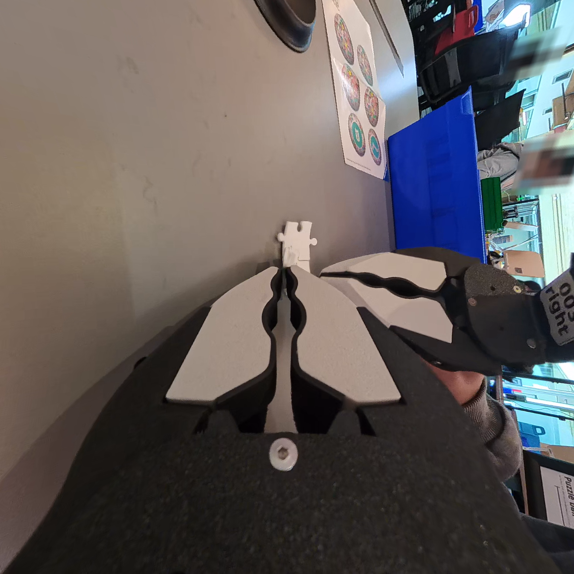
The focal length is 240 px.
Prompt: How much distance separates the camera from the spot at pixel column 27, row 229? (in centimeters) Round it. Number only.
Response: 7

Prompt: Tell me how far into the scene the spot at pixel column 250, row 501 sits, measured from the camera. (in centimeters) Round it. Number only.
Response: 4

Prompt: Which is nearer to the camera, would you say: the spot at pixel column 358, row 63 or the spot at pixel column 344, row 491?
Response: spot at pixel column 344, row 491

